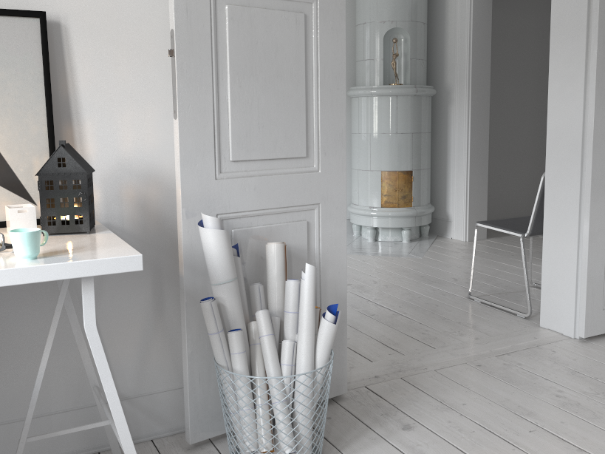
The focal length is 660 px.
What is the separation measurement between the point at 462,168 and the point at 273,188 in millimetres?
3719

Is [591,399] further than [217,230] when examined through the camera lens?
Yes

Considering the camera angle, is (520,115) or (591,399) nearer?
(591,399)

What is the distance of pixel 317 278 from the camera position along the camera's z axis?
2396 mm

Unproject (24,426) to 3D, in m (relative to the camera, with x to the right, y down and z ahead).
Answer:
(-0.72, 0.52, 1.74)

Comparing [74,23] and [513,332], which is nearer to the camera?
[74,23]

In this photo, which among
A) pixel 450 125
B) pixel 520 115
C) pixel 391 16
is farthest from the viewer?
pixel 520 115

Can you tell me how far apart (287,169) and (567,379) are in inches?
58.3

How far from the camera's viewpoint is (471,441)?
221 centimetres

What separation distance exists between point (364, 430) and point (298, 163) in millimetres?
957

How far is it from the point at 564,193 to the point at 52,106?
2349 millimetres

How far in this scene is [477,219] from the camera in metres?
5.71

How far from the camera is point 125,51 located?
2.05 meters

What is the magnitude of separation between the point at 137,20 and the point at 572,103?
2060mm

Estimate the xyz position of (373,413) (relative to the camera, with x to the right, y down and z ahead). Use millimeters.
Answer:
(261, 684, 2425)

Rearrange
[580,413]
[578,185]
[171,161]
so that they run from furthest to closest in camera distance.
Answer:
[578,185]
[580,413]
[171,161]

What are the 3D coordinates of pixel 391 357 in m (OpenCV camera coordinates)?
(0.41, 0.59, 2.99)

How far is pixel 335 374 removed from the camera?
2.50m

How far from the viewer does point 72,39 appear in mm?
1977

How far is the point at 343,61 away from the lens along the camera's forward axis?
2341 mm

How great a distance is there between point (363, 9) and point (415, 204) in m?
1.71

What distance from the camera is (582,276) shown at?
10.1 ft

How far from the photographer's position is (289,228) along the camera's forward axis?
2.29 metres
